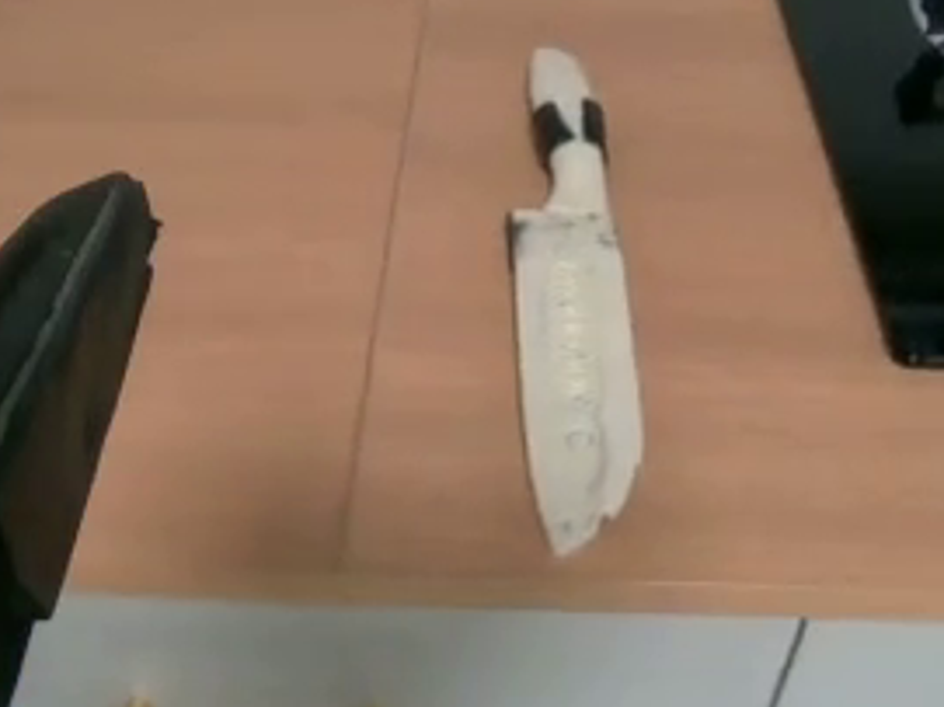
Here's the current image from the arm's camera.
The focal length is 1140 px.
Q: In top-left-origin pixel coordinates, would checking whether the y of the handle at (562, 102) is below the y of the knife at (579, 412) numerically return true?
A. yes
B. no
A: A. yes
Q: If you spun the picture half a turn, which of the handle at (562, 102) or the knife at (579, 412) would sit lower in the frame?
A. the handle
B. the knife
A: A. the handle
